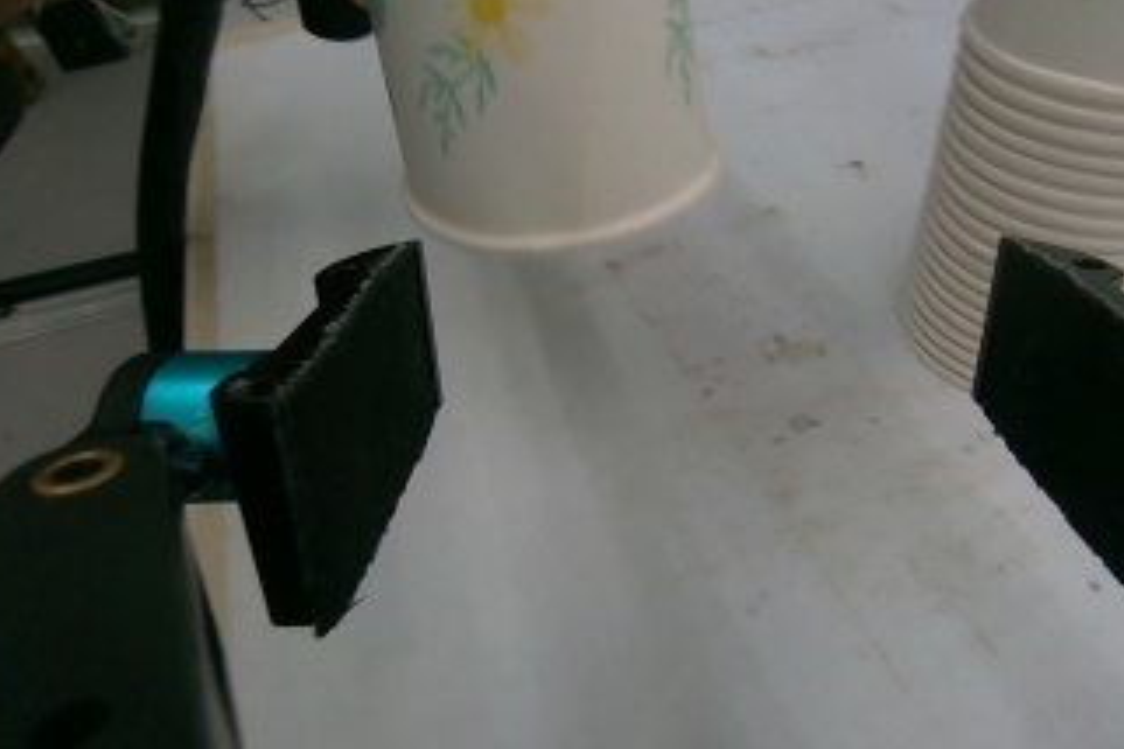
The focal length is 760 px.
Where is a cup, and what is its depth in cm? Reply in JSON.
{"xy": [526, 1], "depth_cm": 12.4}
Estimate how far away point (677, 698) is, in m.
0.172
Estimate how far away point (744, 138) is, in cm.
34.8
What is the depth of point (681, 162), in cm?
14.7
